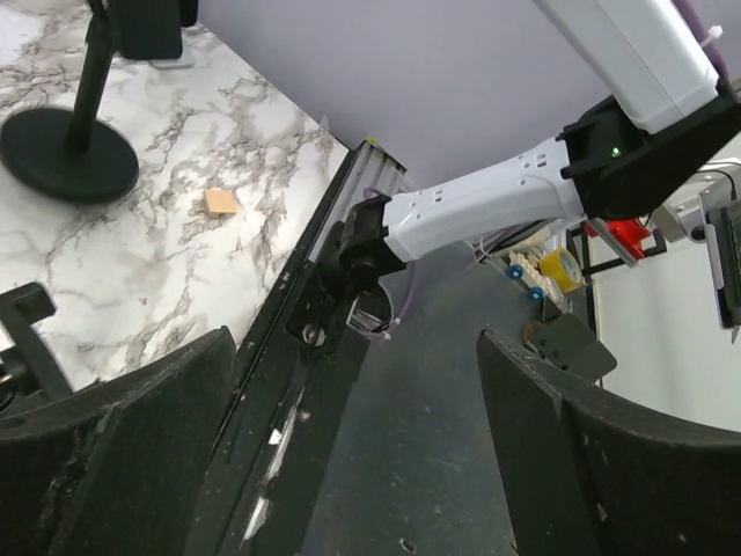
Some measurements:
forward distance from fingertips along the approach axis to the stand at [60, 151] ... 28.4 centimeters.
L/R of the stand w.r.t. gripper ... Left.
